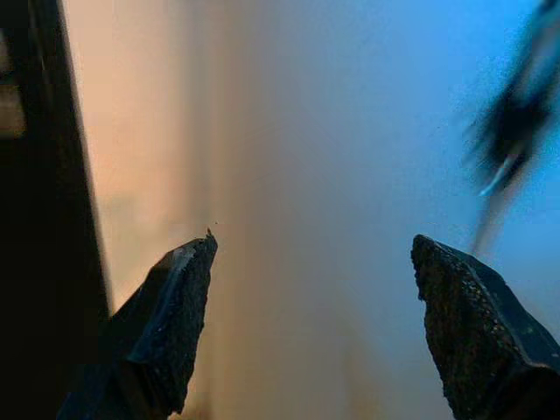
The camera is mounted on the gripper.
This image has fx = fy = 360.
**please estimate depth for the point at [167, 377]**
~0.072 m.

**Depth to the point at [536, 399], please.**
~0.067 m.

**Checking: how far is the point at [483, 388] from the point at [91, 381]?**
~0.079 m.

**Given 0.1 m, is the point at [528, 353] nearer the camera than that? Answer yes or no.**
Yes.

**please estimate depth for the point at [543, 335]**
~0.072 m.

